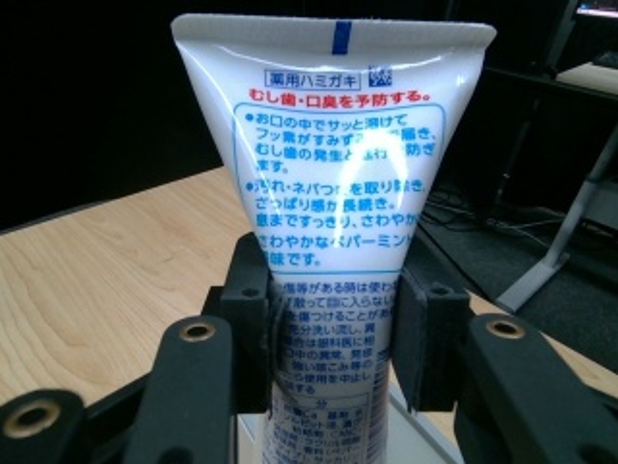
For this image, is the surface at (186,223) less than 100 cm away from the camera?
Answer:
Yes
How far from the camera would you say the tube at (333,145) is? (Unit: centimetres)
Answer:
That's 7.5 cm.
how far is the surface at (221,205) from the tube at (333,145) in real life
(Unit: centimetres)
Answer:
Looks like 51.2 cm.
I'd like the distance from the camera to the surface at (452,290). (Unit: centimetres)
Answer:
Depth: 7.4 cm.
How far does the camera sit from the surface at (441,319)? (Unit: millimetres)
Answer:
That's 73 mm.
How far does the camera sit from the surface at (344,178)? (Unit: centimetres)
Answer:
7.7 cm or so.
